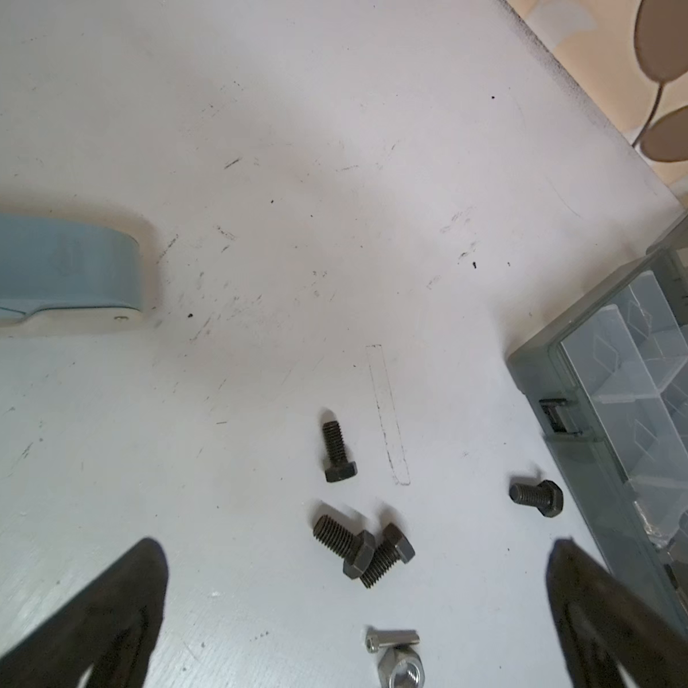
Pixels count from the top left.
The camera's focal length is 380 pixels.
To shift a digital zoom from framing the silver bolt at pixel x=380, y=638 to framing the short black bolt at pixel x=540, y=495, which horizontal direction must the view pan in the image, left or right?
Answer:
Right.
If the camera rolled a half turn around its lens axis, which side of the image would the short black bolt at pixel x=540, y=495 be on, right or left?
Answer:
Left.
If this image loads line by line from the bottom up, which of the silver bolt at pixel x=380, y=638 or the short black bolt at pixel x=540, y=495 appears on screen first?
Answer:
The silver bolt.
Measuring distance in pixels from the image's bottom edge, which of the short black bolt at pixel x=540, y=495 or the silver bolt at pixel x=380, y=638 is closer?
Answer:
The silver bolt.
